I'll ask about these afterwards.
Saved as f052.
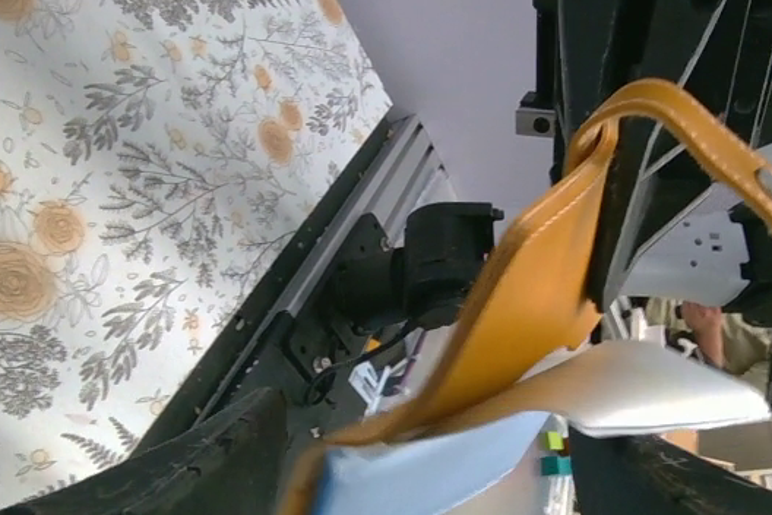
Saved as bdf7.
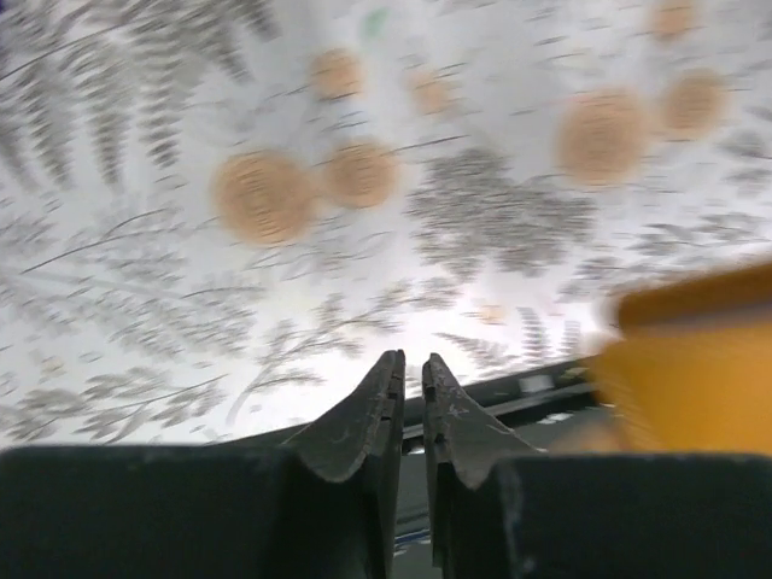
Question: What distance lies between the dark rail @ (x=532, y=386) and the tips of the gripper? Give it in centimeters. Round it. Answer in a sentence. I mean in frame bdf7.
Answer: The distance separating the dark rail @ (x=532, y=386) from the fingertips is 15 cm.

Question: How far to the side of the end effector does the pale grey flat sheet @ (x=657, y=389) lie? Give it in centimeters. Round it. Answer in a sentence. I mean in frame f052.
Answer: The lateral offset of the pale grey flat sheet @ (x=657, y=389) from the gripper fingertips is 4 cm to the right.

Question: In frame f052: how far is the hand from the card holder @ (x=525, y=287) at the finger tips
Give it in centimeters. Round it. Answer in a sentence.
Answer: From the fingertips, the distance to the card holder @ (x=525, y=287) comes to 4 cm.

